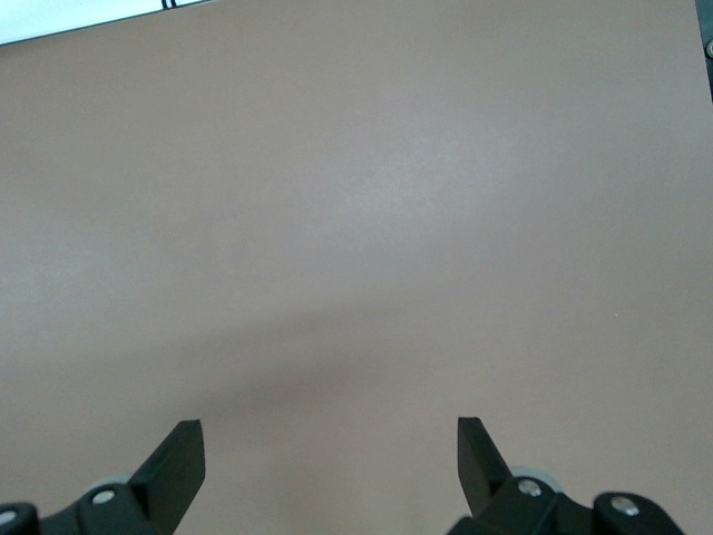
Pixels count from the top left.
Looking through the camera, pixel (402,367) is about 655 millimetres away.
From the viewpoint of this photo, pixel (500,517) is 96 millimetres away.
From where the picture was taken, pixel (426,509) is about 665 millimetres away.
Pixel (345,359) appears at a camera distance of 656 millimetres.
